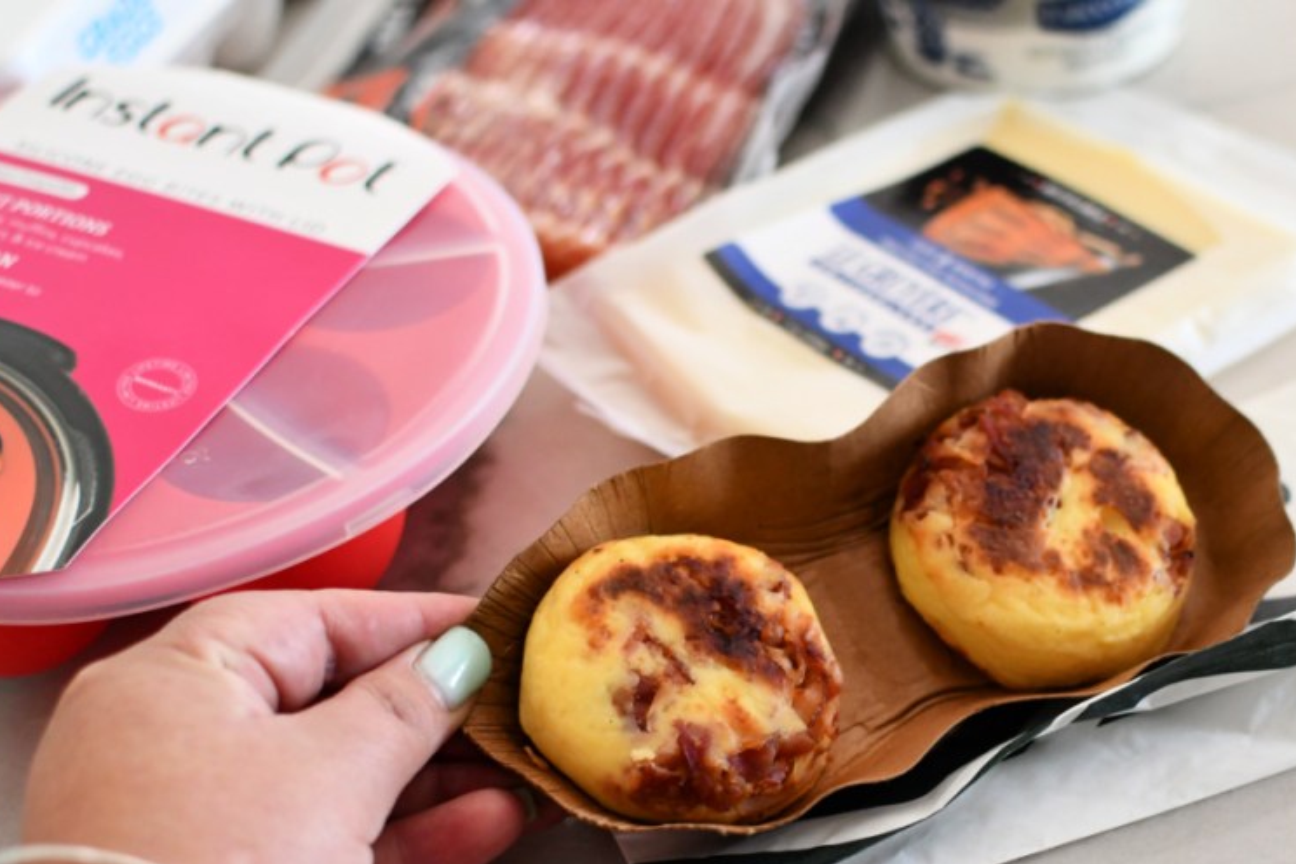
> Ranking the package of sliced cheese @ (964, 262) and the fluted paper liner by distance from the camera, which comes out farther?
the package of sliced cheese
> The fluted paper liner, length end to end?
15.1 centimeters
